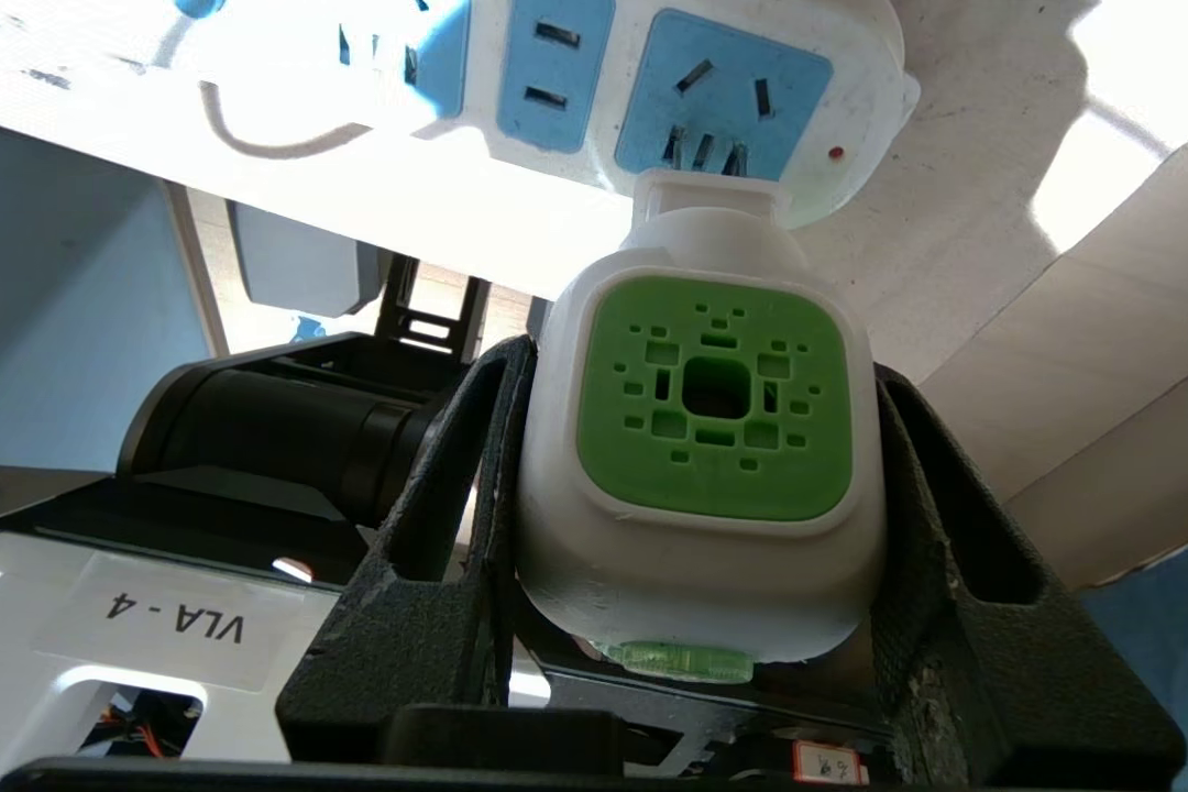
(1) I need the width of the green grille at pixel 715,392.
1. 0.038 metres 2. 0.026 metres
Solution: 1
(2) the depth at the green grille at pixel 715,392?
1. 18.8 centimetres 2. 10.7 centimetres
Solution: 2
